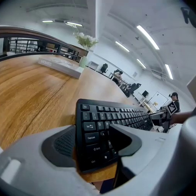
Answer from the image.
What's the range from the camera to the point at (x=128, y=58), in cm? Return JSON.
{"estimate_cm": 456.5}
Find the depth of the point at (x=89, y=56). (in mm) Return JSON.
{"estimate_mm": 4550}
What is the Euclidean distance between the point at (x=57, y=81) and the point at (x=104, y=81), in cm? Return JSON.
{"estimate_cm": 50.6}
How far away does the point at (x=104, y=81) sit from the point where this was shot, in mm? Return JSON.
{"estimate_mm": 622}
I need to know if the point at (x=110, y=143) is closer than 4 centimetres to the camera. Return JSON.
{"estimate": false}
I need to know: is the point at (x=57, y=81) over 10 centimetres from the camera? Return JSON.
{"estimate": true}
